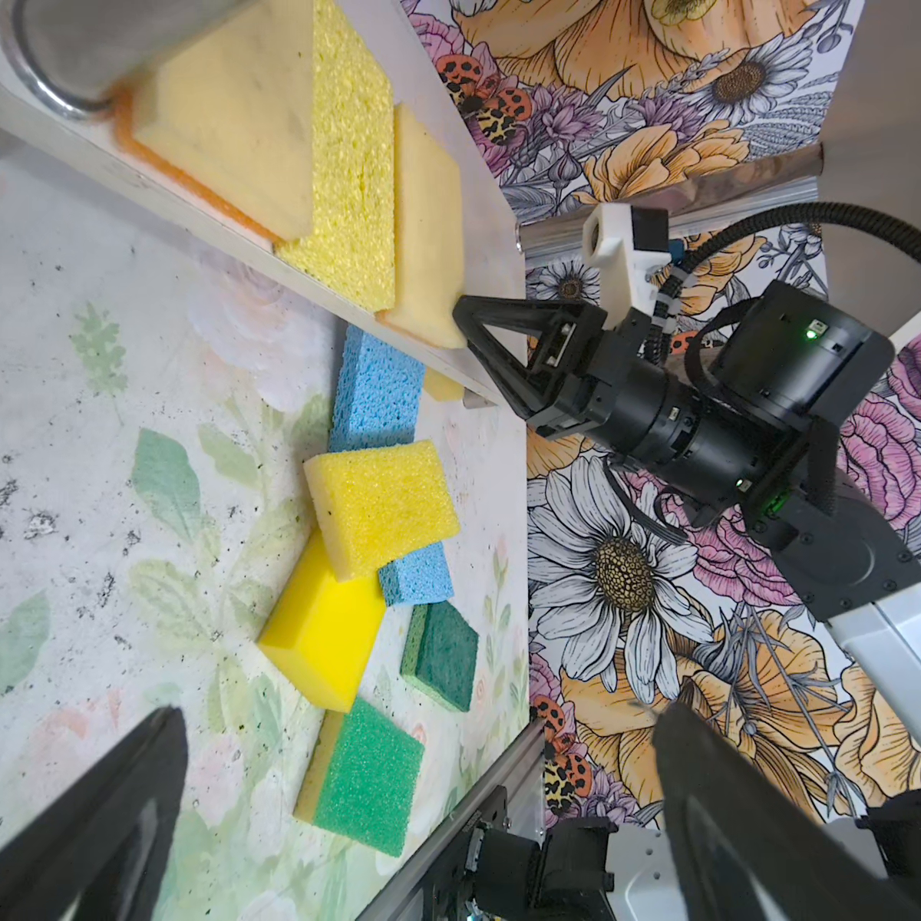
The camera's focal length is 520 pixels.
| estimated width of the thick yellow sponge @ x=383, y=503 | 7 cm. |
